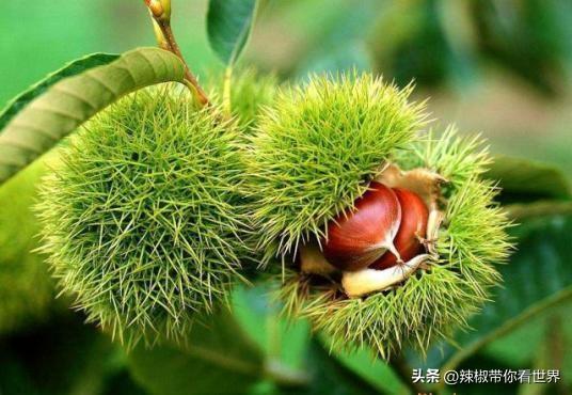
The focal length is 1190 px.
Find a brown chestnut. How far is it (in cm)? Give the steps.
Position in the image: (364, 230)
Edge pixels: (334, 265), (394, 192)
Apparent size = √((394 − 334)² + (265 − 192)²) = 94 px
Real size ≈ 2.7 cm
Depth = focal length × real size / apparent size = 1190 × 2.7 / 94 = 34.2 cm
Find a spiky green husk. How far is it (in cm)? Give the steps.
Position in the image: (147, 215)
Edge pixels: (126, 343), (169, 89)
Apparent size = √((169 − 126)² + (343 − 89)²) = 258 px
Real size ≈ 7.1 cm
Depth = focal length × real size / apparent size = 1190 × 7.1 / 258 = 32.7 cm
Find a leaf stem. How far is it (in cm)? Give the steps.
Position in the image: (227, 90)
Edge pixels: (227, 66), (227, 113)
Apparent size = 113 − 66 = 47 px
Real size ≈ 1.4 cm
Depth = focal length × real size / apparent size = 1190 × 1.4 / 47 = 35.4 cm
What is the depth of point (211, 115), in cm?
33.5
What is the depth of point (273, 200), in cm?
33.1
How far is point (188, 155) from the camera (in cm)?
32.5
